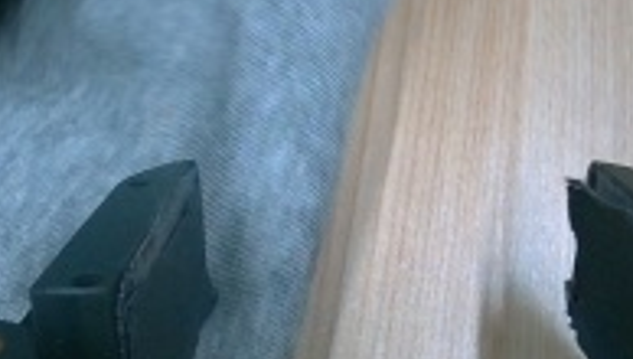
From the lens, the spot at pixel (256,190) is about four inches away.
From the spot at pixel (256,190) to the spot at pixel (402,292) it is one inch.
The picture puts the spot at pixel (402,292) at a depth of four inches.
In camera coordinates, the spot at pixel (151,301) has a depth of three inches.
The z-distance from the camera to the spot at pixel (174,210) is three inches.
Along the camera's viewing axis, the spot at pixel (615,115) is five inches out.
Relative to the camera, the spot at pixel (288,275) sits at a depth of four inches.
